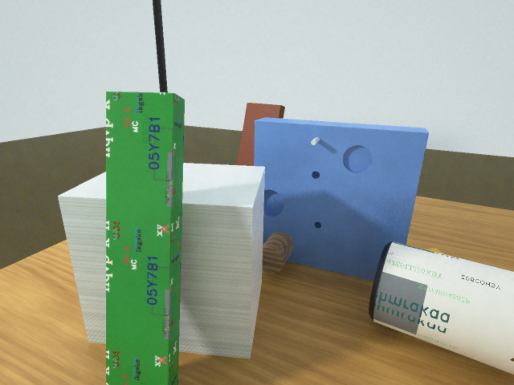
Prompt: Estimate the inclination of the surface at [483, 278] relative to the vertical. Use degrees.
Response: 72 degrees

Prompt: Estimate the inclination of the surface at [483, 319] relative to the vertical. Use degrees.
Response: 25 degrees

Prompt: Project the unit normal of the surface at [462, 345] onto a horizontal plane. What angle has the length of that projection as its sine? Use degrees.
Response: 72 degrees

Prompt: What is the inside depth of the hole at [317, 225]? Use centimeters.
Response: 1 cm

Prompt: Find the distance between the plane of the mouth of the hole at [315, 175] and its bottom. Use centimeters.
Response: 1 cm

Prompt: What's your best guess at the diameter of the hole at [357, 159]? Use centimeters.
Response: 3 cm

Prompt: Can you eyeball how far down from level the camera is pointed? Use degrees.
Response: 20 degrees

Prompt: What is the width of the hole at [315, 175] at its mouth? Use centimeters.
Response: 1 cm

